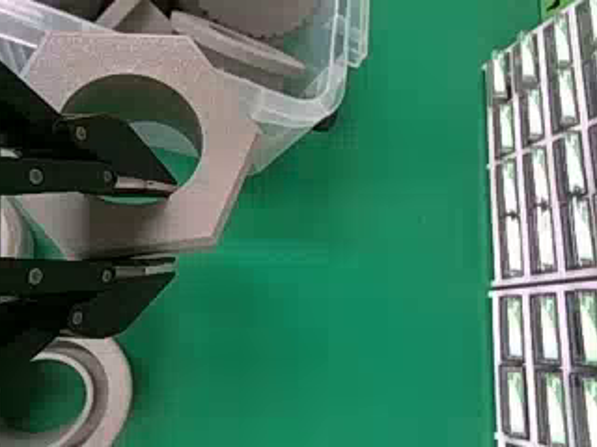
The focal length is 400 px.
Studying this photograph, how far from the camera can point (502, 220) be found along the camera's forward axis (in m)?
0.484

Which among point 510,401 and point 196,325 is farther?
point 510,401

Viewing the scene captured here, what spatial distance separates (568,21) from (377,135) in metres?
0.269

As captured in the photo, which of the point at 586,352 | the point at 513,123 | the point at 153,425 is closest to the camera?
the point at 153,425

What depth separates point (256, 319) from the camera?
360mm

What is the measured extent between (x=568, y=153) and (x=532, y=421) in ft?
0.953

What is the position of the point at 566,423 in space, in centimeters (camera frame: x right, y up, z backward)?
(25.8, -19.4, -36.0)

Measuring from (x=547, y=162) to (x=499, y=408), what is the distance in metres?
0.289

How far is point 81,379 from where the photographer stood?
0.983ft

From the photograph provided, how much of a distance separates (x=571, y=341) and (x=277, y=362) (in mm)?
289

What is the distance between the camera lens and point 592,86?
409mm

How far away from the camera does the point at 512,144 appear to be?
1.611 ft

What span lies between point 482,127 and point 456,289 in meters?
0.239

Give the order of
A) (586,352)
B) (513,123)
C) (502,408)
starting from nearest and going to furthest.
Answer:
(586,352)
(502,408)
(513,123)

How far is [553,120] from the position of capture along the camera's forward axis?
0.446m

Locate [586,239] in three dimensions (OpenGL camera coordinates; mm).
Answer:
(292, -16, -380)

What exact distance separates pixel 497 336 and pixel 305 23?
397mm

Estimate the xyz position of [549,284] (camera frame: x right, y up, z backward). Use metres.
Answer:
(0.274, -0.066, -0.412)

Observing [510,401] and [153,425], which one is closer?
[153,425]

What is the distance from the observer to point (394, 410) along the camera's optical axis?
394mm

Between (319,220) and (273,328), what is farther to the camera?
(319,220)

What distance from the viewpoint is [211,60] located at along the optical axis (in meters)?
0.302

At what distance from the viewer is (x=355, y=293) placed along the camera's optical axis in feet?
1.328
